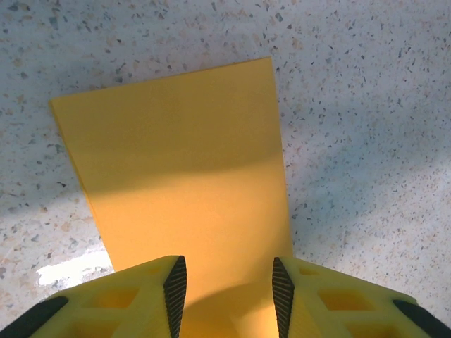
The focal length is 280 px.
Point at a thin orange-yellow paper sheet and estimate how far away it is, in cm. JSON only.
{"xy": [176, 155], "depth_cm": 13.2}
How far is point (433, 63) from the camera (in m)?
0.197
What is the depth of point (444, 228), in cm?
25.8
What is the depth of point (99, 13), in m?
0.106
